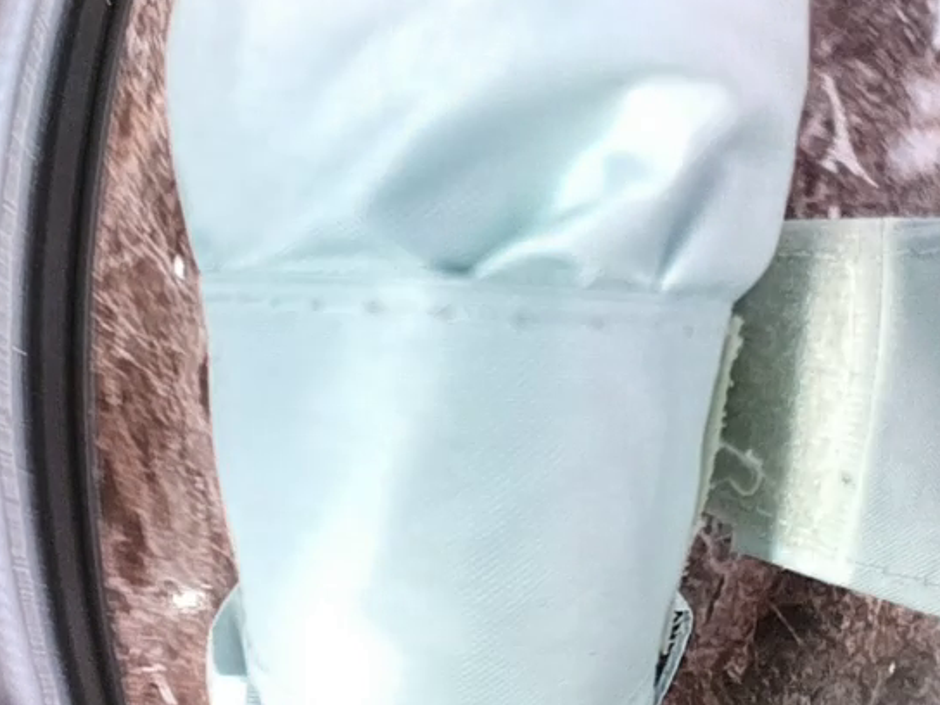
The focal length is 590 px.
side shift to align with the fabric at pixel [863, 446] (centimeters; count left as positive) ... -6
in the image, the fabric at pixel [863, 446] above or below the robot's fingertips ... above
